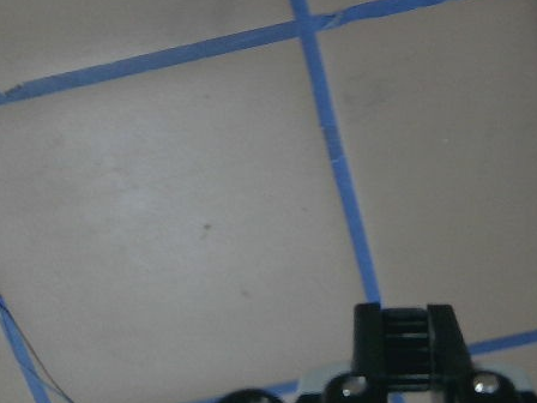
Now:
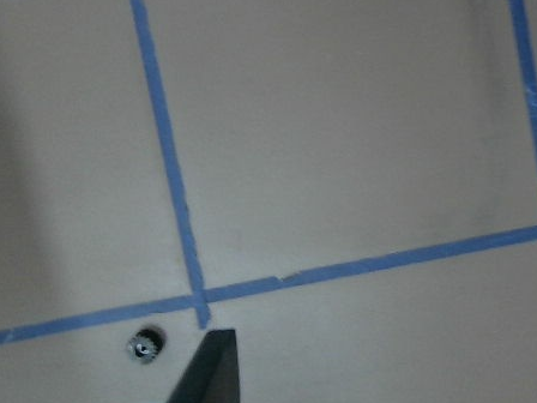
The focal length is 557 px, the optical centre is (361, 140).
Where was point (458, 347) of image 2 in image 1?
[208, 161]
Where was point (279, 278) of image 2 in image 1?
[1, 90]
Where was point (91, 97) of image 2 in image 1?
out of view
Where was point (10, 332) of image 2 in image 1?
out of view
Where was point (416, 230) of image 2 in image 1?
[146, 33]
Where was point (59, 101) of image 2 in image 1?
out of view
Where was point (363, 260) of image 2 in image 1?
[91, 69]
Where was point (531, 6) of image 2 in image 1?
out of view
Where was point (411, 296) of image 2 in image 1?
[150, 108]
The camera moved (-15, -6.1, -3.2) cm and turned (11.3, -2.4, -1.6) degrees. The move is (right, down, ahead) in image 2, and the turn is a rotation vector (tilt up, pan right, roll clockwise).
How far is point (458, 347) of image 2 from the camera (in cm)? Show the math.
Match in image 1: (208, 161)
Lens distortion: small
Corrected for the turn = (208, 161) rotated by (-11.3, 2.4, 1.6) degrees = (227, 268)
Disparity in x = 227 - 458 = -231 px
Pixels from centre = 227 - 361 = -134 px
Depth = (focal length * move right - pixels from centre * move ahead) / disparity = (557 * (-15) - (-134) * (-3.2)) / (-231) = (-8355 - 428.8) / (-231) = -8783.8 / (-231) = 38.0 cm
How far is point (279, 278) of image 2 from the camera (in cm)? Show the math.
Match in image 1: (1, 90)
Lens distortion: small
Corrected for the turn = (1, 90) rotated by (-11.3, 2.4, 1.6) degrees = (33, 191)
Disparity in x = 33 - 279 = -246 px
Pixels from centre = 33 - 361 = -328 px
Depth = (focal length * move right - pixels from centre * move ahead) / disparity = (557 * (-15) - (-328) * (-3.2)) / (-246) = (-8355 - 1049.6) / (-246) = -9404.6 / (-246) = 38.2 cm
